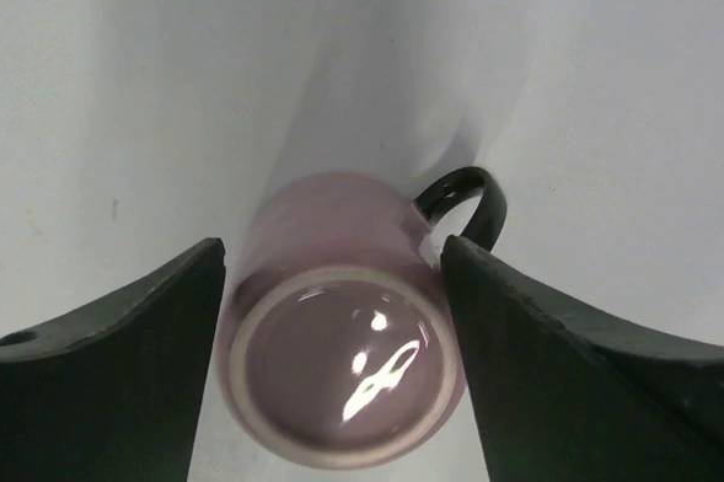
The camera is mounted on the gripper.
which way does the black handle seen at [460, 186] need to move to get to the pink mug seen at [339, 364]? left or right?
left
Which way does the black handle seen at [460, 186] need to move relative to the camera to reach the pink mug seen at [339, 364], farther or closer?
closer
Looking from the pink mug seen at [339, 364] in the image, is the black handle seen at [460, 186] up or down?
up
